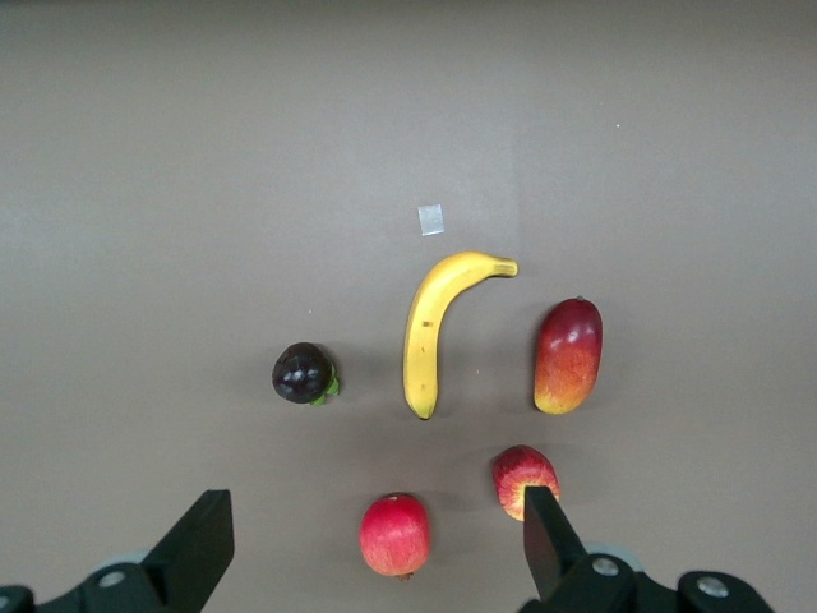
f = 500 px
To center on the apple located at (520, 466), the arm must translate right.
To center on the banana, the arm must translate right.
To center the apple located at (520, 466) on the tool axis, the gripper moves 11.6 cm to the right and 11.8 cm down.
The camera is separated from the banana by 49.4 cm.
